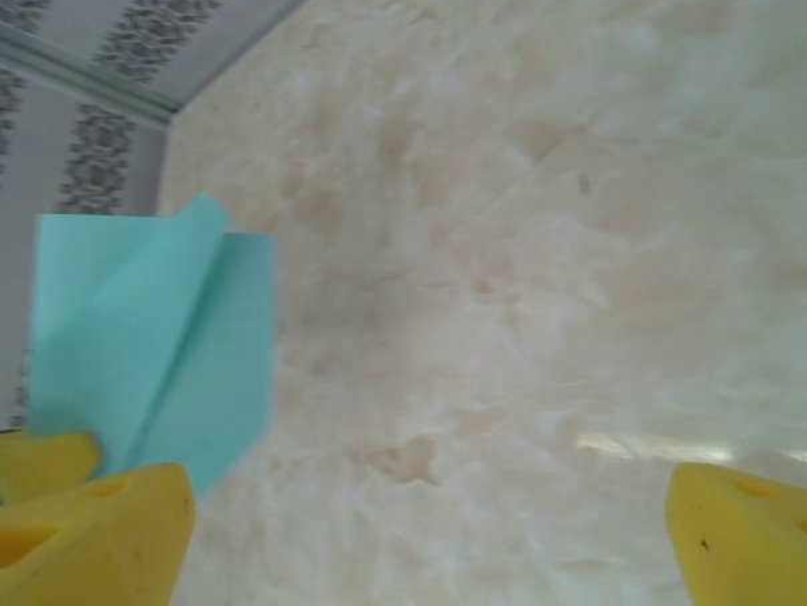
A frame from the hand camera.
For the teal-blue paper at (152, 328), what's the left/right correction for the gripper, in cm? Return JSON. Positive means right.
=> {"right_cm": -11.1}
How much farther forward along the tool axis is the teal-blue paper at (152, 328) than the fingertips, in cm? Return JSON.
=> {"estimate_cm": 11.5}
